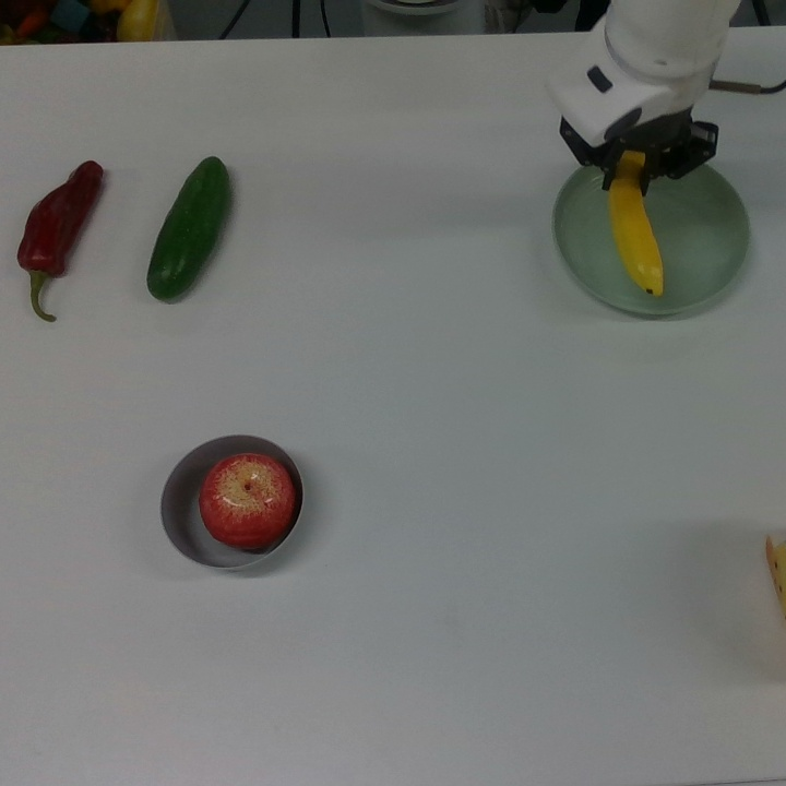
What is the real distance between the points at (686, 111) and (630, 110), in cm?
7.6
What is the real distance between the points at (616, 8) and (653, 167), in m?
0.20
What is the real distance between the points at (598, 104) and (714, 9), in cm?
10.9
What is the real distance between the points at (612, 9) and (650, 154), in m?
0.17
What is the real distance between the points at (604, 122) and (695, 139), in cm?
15.4
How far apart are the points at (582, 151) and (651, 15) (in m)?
0.23
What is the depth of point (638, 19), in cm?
65.1
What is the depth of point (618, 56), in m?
0.70
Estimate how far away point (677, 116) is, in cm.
76.0
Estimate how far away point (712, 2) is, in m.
0.62
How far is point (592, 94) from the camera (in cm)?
70.9
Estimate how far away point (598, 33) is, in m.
0.71
